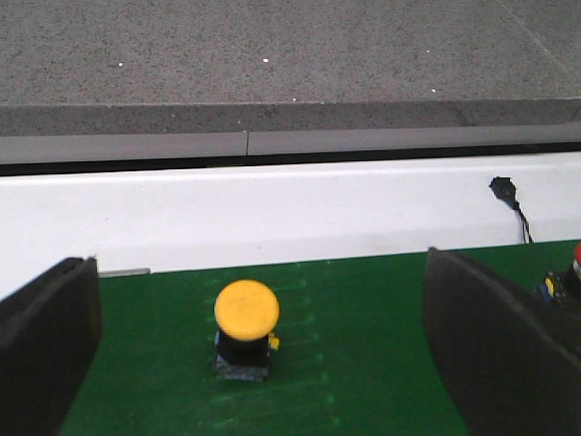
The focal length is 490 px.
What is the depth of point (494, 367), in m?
0.08
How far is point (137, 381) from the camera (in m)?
0.33
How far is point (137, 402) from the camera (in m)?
0.32
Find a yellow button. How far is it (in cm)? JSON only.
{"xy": [245, 310], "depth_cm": 29.3}
